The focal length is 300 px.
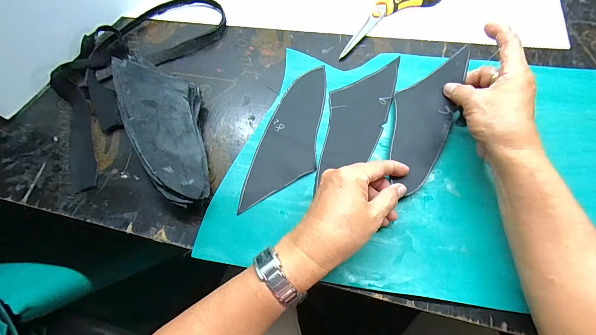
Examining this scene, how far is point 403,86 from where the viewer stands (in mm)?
372

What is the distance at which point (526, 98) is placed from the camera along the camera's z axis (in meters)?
0.275

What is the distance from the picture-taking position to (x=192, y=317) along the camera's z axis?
9.94 inches

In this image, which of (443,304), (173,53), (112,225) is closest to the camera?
(443,304)

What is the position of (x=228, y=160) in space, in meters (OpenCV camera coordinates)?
(-0.083, -0.008, 0.351)

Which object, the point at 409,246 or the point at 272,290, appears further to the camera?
the point at 409,246

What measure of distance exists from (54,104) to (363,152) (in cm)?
39.1

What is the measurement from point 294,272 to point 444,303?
0.163m

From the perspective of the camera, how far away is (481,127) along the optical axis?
28.3 cm

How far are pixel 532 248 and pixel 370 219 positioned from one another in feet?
0.449

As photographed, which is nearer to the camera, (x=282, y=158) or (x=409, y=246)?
(x=409, y=246)

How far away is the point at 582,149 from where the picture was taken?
341 mm

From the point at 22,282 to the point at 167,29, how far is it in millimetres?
423

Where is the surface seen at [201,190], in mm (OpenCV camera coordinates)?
(-100, 24, 307)

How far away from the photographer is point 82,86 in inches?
14.70

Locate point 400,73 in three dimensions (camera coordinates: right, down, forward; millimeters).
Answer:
(131, -120, 377)

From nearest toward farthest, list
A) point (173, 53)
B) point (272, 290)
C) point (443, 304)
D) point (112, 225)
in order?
point (272, 290), point (443, 304), point (112, 225), point (173, 53)

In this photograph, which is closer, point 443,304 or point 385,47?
point 443,304

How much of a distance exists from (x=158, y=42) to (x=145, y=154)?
7.08 inches

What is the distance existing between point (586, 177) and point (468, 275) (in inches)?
7.05

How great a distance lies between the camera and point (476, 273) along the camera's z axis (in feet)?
0.987

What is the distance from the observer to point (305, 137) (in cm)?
35.5

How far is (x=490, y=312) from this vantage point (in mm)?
290
